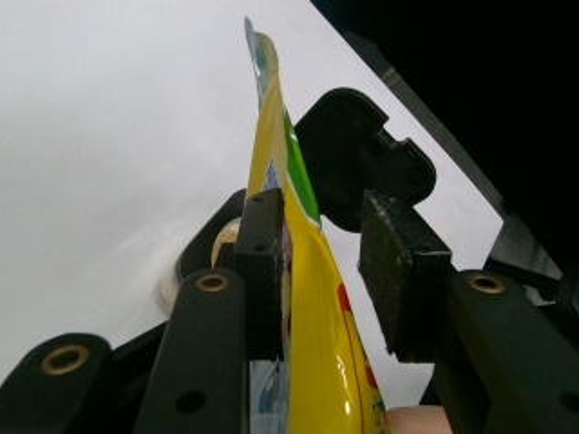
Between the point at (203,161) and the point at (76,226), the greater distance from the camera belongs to the point at (203,161).
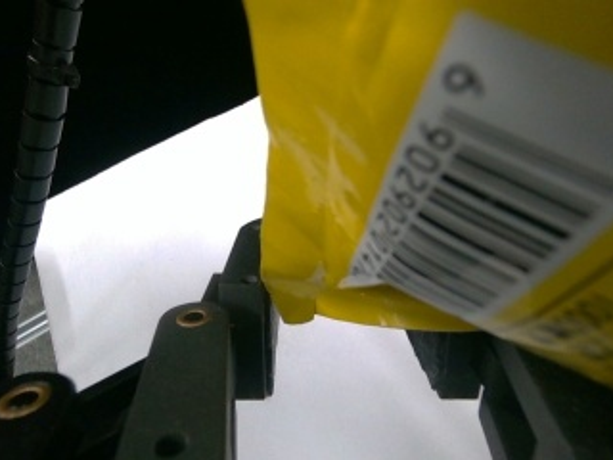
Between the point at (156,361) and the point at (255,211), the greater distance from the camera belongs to the point at (255,211).
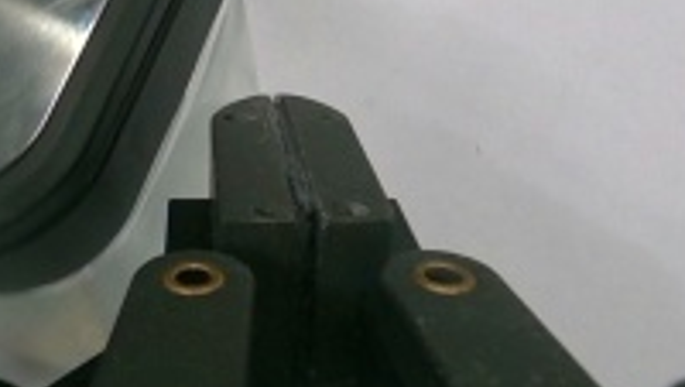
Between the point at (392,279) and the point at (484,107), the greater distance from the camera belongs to the point at (484,107).
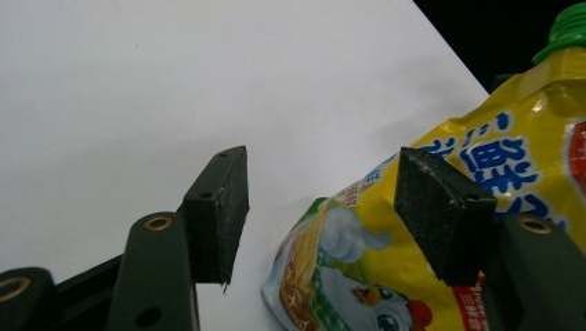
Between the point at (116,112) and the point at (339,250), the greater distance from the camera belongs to the point at (116,112).
